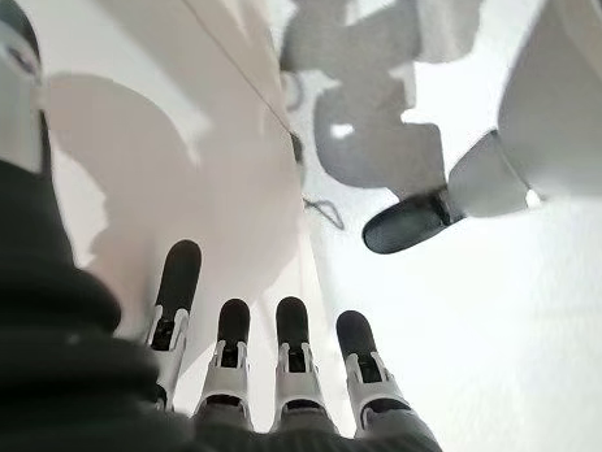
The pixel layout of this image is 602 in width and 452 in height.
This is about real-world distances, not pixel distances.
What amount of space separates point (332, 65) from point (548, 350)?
0.484 meters

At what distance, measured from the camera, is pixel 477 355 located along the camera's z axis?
59.6 centimetres

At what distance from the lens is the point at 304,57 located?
2.034ft

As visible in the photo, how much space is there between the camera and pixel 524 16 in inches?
23.54

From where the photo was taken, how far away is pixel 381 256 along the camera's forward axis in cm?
60.8

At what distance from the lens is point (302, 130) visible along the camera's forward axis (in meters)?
0.618

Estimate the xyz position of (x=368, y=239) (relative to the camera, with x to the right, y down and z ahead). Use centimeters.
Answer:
(9.5, 2.0, 60.1)

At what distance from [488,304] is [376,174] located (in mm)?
230

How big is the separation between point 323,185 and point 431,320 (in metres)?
0.242

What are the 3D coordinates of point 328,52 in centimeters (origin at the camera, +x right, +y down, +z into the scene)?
(3.7, -25.4, 61.8)

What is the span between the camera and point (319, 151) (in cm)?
61.6

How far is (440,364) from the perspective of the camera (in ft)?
1.964

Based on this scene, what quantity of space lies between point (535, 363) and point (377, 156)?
34.2 cm

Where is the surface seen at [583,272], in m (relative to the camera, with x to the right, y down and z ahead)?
(0.357, 0.060, 0.588)

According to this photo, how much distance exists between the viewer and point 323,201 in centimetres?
61.4

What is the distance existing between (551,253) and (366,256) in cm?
23.1

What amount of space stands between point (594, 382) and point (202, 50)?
0.626 meters

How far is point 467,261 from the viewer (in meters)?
0.600
